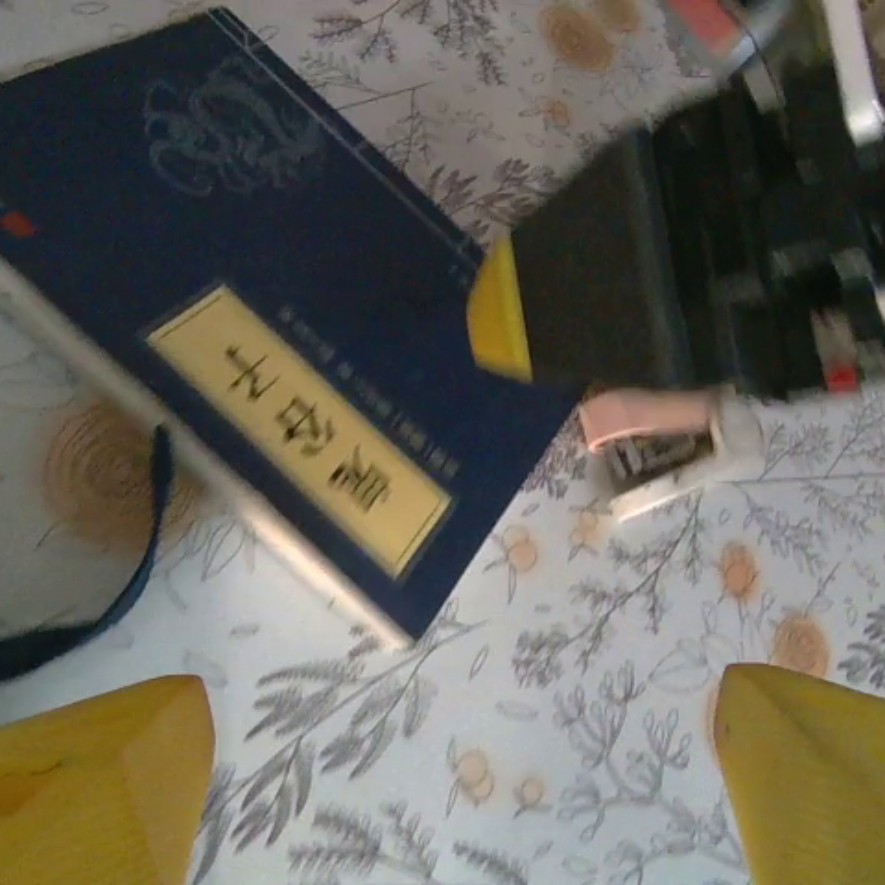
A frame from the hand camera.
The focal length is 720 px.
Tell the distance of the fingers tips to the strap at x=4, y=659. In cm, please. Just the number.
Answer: 13.2
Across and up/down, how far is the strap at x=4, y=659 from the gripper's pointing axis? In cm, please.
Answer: left: 10.8 / down: 4.7
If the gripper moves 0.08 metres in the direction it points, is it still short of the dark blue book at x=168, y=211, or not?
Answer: Yes.
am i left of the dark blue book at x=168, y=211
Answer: No.
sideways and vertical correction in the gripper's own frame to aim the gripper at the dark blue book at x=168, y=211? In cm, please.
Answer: left: 8.3 / up: 4.3
